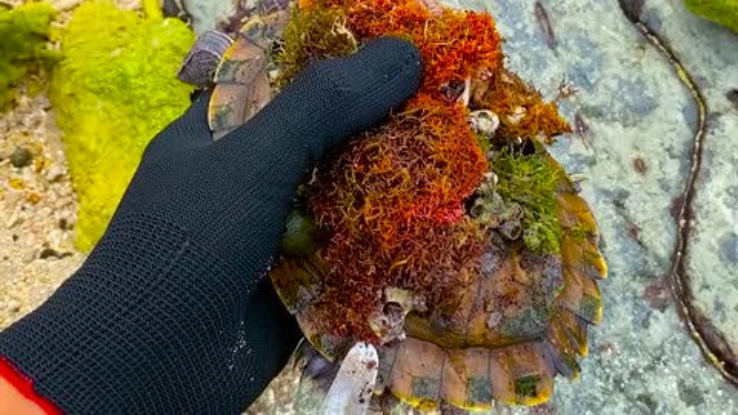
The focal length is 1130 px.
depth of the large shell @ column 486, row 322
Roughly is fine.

48 cm

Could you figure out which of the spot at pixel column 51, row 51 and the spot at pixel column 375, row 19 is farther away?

The spot at pixel column 51, row 51

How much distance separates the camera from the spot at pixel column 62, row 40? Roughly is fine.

66 cm

